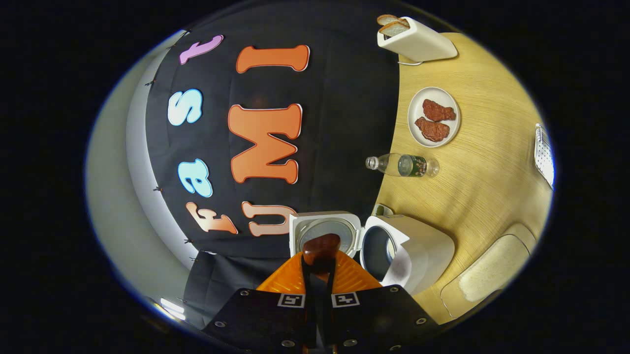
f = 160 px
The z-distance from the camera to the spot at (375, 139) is 63.3 centimetres.
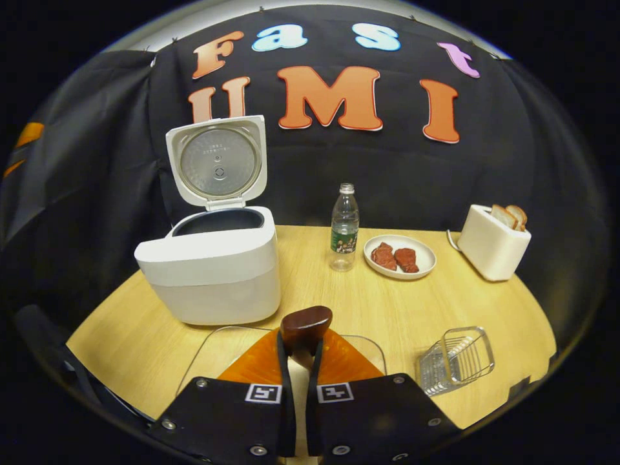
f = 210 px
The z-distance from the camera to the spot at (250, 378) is 6.7 centimetres.
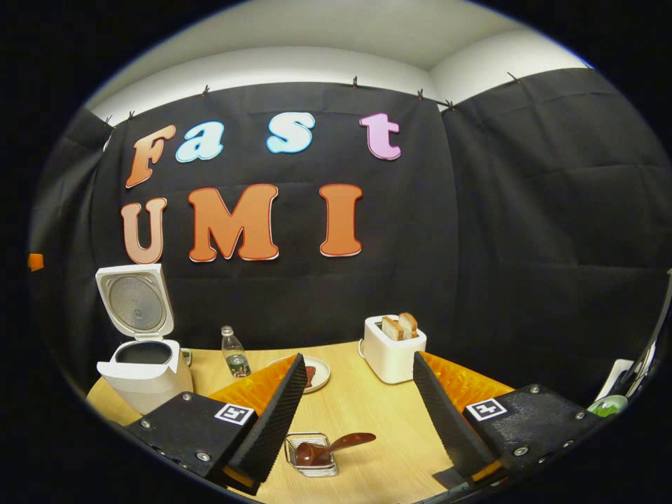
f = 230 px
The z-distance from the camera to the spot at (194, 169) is 70.6 centimetres.
